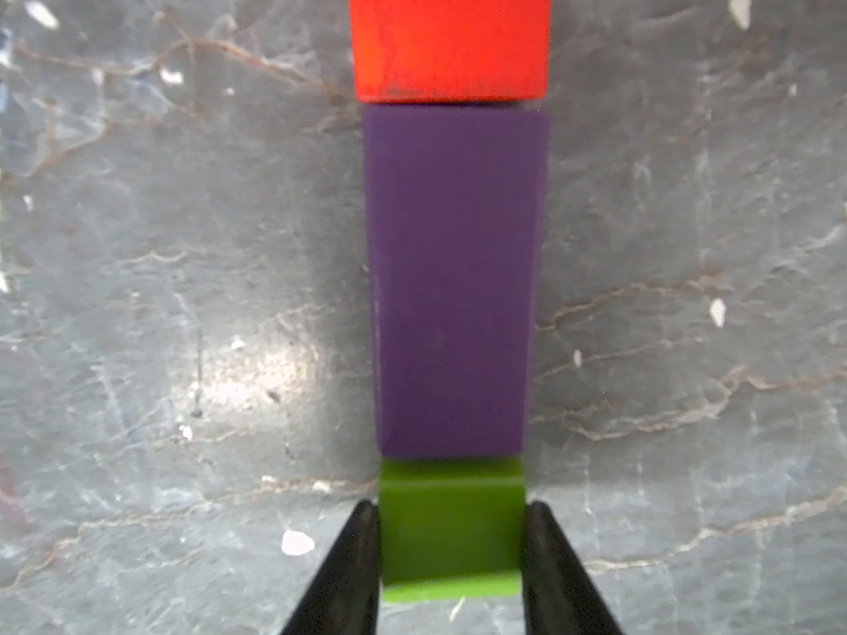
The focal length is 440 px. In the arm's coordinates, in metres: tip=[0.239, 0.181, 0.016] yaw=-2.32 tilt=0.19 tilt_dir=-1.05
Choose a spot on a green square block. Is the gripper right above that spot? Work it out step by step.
Green square block: at (449, 548)
Going straight down, the gripper lands at: (464, 520)
Error right in the image ~ -0.004 m
Error up in the image ~ 0.003 m
Image right, in the arm's axes = (cos(yaw), sin(yaw)) = (cos(-2.32), sin(-2.32)) = (-0.681, -0.732)
Image up, in the arm's axes = (-sin(yaw), cos(yaw)) = (0.732, -0.681)
Move = error right * image right + error up * image up = -0.004 * (-0.681, -0.732) + 0.003 * (0.732, -0.681) = (0.005, 0.001) m
Goal = tip + move = (0.239, 0.181) + (0.005, 0.001) = (0.244, 0.182) m
Distance to move = sqrt(0.005**2 + 0.001**2) = 0.005 m
Lined up (within 0.02 m)? 0.005 < 0.02, so yes
